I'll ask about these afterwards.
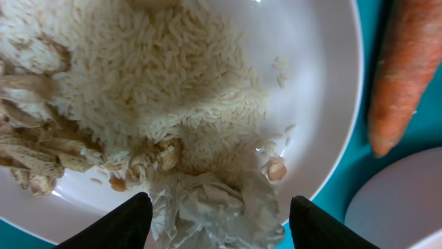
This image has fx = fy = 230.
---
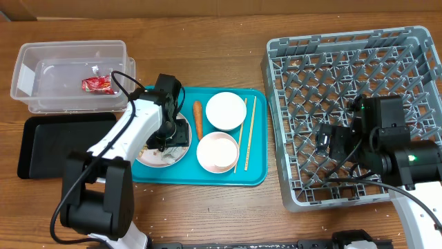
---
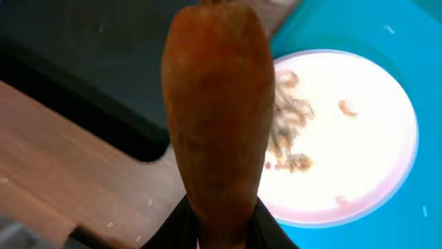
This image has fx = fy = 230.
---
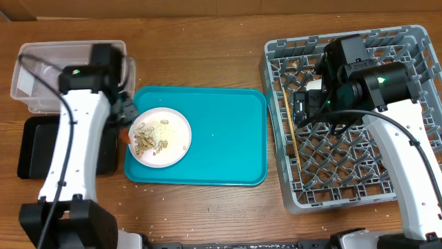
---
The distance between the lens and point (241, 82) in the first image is 9.9 cm.
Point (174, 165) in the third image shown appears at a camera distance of 27.8 cm.
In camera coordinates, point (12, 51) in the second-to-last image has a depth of 26.2 cm.
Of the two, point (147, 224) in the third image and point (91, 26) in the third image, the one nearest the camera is point (91, 26) in the third image.
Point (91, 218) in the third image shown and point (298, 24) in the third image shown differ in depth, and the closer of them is point (298, 24) in the third image shown.
